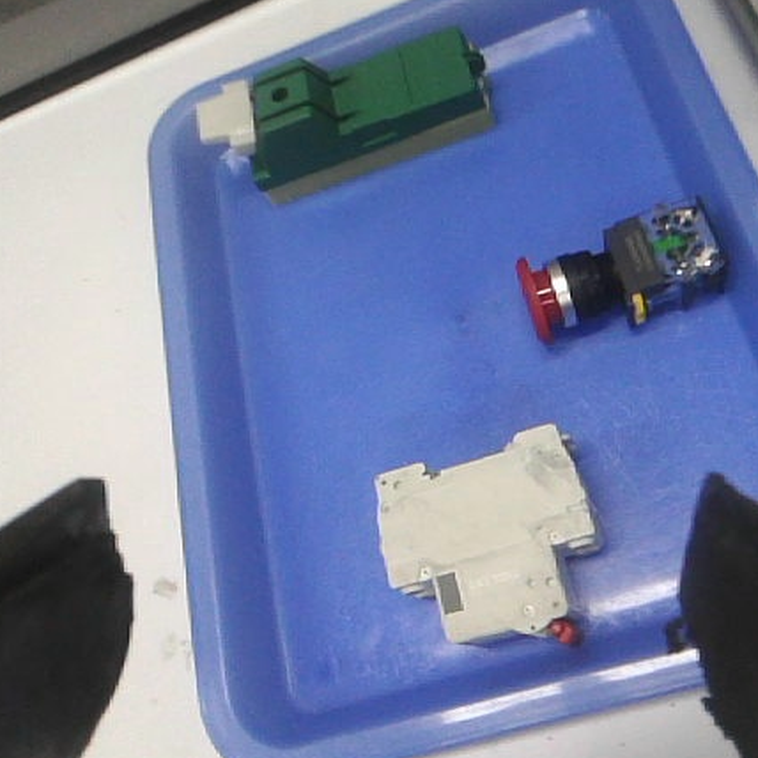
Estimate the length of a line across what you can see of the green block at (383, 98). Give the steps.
Real span ≈ 11.0 cm
Opposite edges: (257, 141), (484, 65)
Span in pixels = √((484 - 257)² + (141 - 65)²) = 239 px
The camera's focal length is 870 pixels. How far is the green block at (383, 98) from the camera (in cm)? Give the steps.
Depth = focal length × real span / span in pixels = 870 × 11.0 / 239 = 40.0 cm
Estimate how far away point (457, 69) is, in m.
0.397
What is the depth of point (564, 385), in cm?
35.6
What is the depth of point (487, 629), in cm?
29.5
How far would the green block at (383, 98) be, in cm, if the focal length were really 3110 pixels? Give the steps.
Depth = focal length × real span / span in pixels = 3110 × 11.0 / 239 = 143.1 cm
